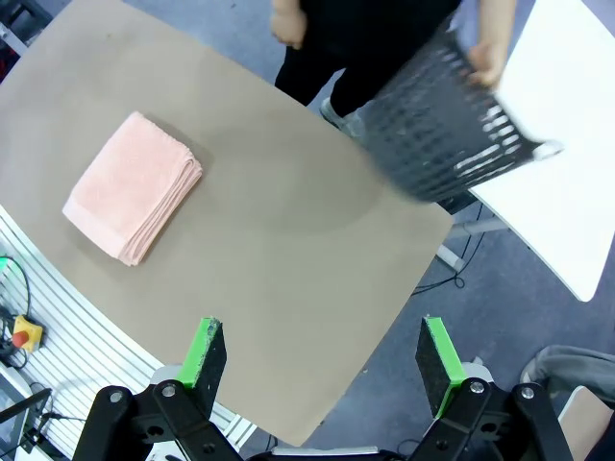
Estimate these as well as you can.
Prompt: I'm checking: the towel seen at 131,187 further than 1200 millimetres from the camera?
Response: No

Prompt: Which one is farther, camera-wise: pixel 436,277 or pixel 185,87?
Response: The farther one is pixel 436,277.

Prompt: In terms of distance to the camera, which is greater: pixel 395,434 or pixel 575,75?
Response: That would be pixel 395,434.

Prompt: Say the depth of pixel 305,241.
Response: It's roughly 680 millimetres from the lens.

